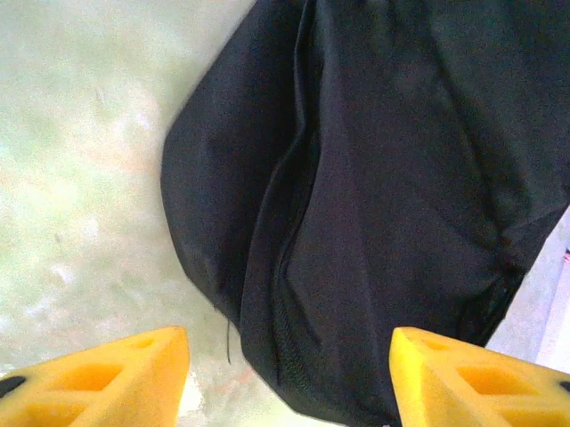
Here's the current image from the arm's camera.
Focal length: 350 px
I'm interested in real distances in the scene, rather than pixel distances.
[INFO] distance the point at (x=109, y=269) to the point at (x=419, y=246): 0.195m.
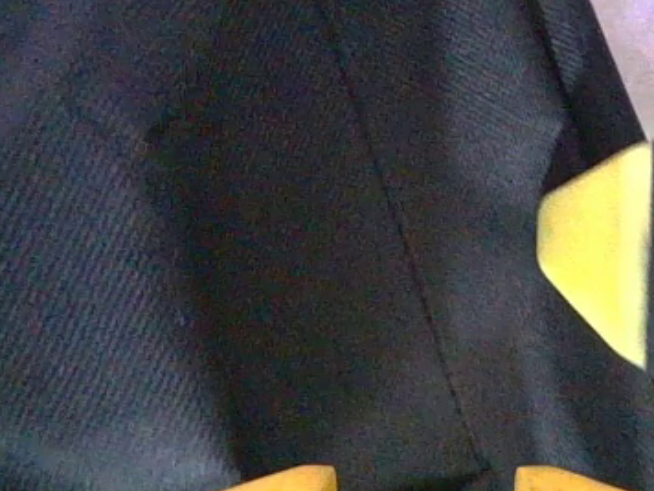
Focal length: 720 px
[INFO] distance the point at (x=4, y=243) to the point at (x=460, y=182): 0.082m.
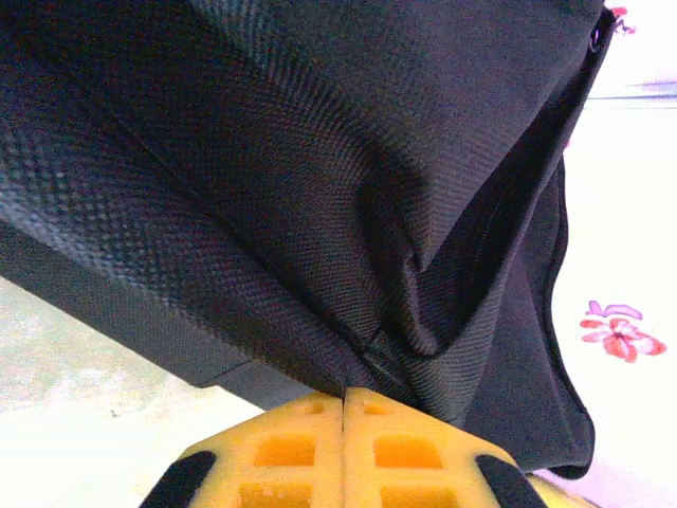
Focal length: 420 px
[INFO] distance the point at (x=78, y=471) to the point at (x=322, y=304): 0.132m.
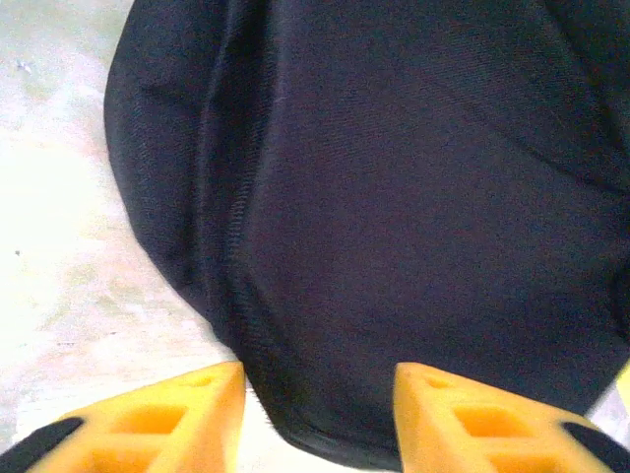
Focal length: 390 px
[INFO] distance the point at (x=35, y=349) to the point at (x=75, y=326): 0.015m.
